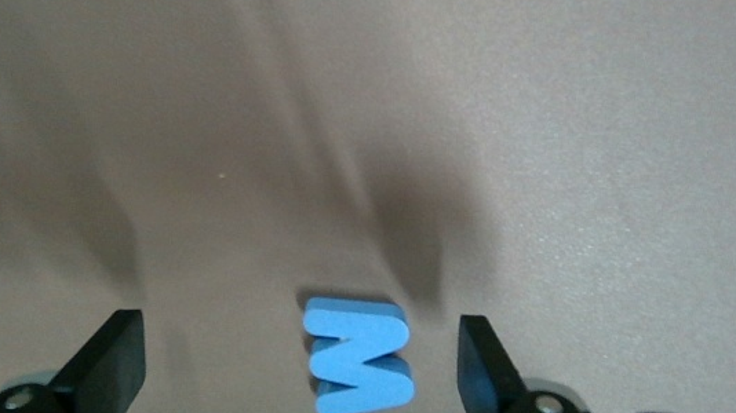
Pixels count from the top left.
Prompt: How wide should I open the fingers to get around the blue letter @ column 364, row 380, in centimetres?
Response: roughly 2.8 centimetres

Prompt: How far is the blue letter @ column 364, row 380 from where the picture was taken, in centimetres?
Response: Estimated at 16.4 centimetres.

